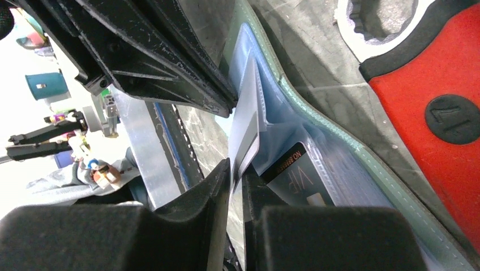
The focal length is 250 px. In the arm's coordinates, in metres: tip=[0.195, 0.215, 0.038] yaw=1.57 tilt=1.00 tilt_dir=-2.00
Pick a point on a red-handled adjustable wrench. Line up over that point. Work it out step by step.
Red-handled adjustable wrench: at (420, 65)
Where the gripper would land: (270, 150)
Error right in the image ≈ 0.075 m
Error up in the image ≈ 0.072 m
Image right, in the arm's axes = (cos(yaw), sin(yaw)) = (cos(1.57), sin(1.57)) = (0.001, 1.000)
Image up, in the arm's axes = (-sin(yaw), cos(yaw)) = (-1.000, 0.001)
Move = error right · image right + error up · image up = 0.075 · (0.001, 1.000) + 0.072 · (-1.000, 0.001) = (-0.072, 0.075) m
New position = tip + move = (0.195, 0.215) + (-0.072, 0.075) = (0.123, 0.290) m
Length of the move = √((-0.072)² + 0.075²) = 0.104 m
Lined up before the move (within 0.02 m)? 0.104 ≥ 0.02, so no
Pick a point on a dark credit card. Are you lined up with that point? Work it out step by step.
Dark credit card: at (292, 179)
Where the gripper would land: (270, 150)
Error right in the image ≈ 0.032 m
Error up in the image ≈ 0.002 m
Image right, in the arm's axes = (cos(yaw), sin(yaw)) = (cos(1.57), sin(1.57)) = (0.001, 1.000)
Image up, in the arm's axes = (-sin(yaw), cos(yaw)) = (-1.000, 0.001)
Move = error right · image right + error up · image up = 0.032 · (0.001, 1.000) + 0.002 · (-1.000, 0.001) = (-0.002, 0.032) m
New position = tip + move = (0.195, 0.215) + (-0.002, 0.032) = (0.193, 0.247) m
Length of the move = √((-0.002)² + 0.032²) = 0.032 m
Lined up (within 0.02 m)? 0.032 ≥ 0.02, so no
